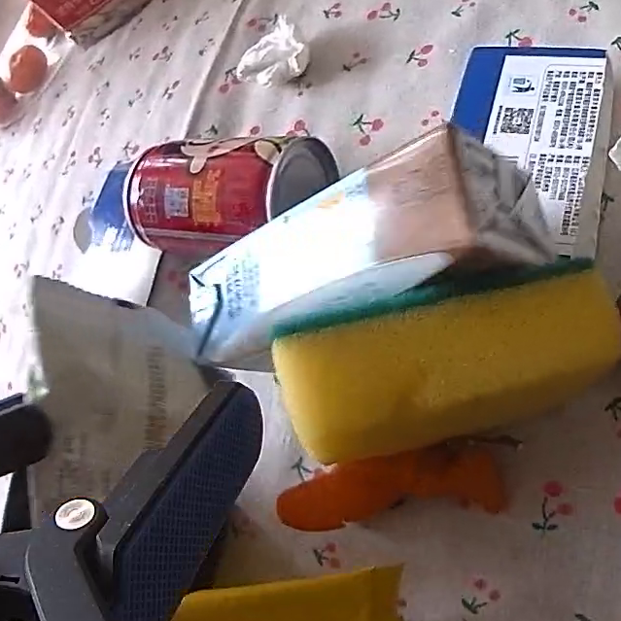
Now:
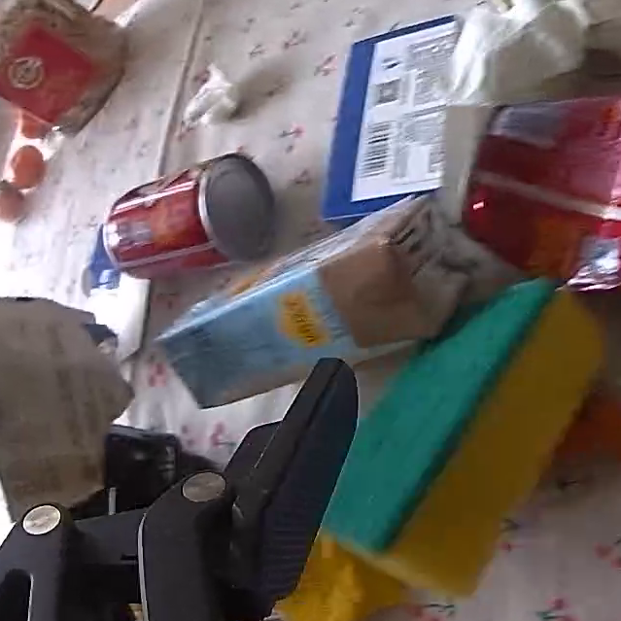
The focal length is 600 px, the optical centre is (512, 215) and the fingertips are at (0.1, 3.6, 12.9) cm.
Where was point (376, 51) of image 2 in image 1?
[505, 65]
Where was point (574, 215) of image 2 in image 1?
out of view
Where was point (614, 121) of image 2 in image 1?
out of view
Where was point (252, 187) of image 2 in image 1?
[321, 180]
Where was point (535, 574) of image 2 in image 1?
out of view
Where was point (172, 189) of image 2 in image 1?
[228, 160]
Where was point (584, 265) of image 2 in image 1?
out of view
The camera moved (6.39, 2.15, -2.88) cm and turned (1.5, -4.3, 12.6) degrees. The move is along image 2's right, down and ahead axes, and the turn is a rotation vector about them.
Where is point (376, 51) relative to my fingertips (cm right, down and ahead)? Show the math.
Same point in image 1: (505, 65)
Lens distortion: small
Corrected for the turn = (505, 65) rotated by (-1.5, 4.3, -12.6) degrees = (519, 82)
Disparity in x = 519 - 376 = 143 px
Pixels from centre = 519 - 512 = 7 px
Depth = (focal length * move right - pixels from centre * move ahead) / disparity = (600 * 6.39 - 7 * (-2.88)) / 143 = (3834 - (-20.16)) / 143 = 3854.16 / 143 = 27.0 cm
Right of the camera ≈ -6.4 cm
Down from the camera ≈ -7.7 cm
From the fingertips = (right, down, depth) - fingertips = (-6.4, -7.7, 27.0) - (0.1, 3.6, 12.9) = (-6.5, -11.3, 14.1) cm
Would the fingertips close on that exact spot? no
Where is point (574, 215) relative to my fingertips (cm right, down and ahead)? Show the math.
Same point in image 1: out of view, so can't triangulate
Depth ≈ 18.8 cm
Right of the camera = (x - centre x) * depth / focal length = (574 - 512) * 18.8 / 600 = 1.9 cm
Down from the camera = (y - centre y) * depth / focal length = (215 - 215) * 18.8 / 600 = 0.0 cm
From the fingertips = (right, down, depth) - fingertips = (1.9, 0.0, 18.8) - (0.1, 3.6, 12.9) = (1.8, -3.6, 5.9) cm
Would the fingertips close on that exact spot? no
